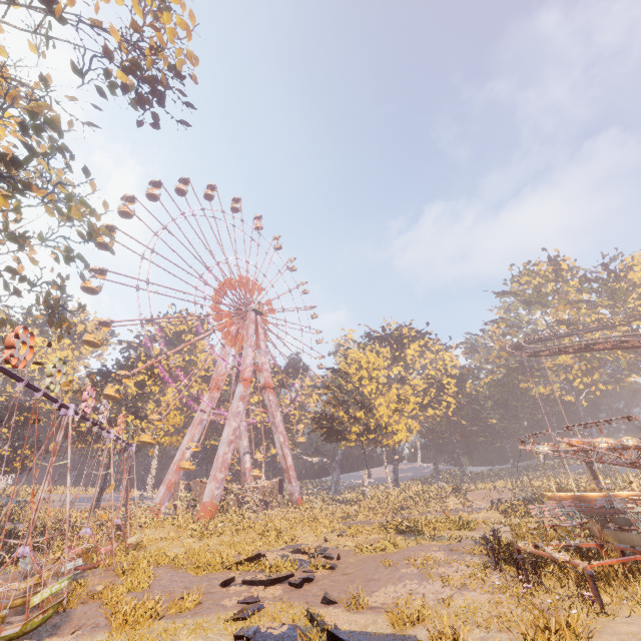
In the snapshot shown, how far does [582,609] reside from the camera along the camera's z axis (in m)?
6.82

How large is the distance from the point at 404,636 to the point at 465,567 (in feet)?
18.8

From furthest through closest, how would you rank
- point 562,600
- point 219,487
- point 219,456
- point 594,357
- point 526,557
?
point 594,357
point 219,456
point 219,487
point 526,557
point 562,600

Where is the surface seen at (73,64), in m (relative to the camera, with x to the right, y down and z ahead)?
(-10.66, -11.05, 13.84)

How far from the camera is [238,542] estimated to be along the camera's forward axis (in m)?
19.3

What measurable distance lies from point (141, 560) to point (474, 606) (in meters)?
15.6

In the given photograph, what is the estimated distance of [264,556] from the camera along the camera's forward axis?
1616 cm

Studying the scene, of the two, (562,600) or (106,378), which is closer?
(562,600)

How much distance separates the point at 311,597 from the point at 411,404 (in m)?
33.7

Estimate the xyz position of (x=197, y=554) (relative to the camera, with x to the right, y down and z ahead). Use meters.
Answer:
(-6.41, 12.21, 16.73)

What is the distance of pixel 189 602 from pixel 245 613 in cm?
199

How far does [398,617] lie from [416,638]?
121 cm

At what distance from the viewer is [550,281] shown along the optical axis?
64.3m

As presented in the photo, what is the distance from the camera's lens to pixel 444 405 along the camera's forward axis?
54.4m

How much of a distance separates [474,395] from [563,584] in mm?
68094

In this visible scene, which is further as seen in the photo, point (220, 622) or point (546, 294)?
point (546, 294)

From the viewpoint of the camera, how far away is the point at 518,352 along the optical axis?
42.1 meters

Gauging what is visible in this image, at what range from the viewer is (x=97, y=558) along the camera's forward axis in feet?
52.5

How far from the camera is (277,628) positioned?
7.59 metres

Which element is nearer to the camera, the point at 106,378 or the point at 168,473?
the point at 168,473

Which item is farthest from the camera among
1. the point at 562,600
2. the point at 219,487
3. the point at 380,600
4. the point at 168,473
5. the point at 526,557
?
the point at 168,473

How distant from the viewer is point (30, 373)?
192 ft

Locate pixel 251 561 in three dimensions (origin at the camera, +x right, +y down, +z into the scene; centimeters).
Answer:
(-295, 1036, 1379)
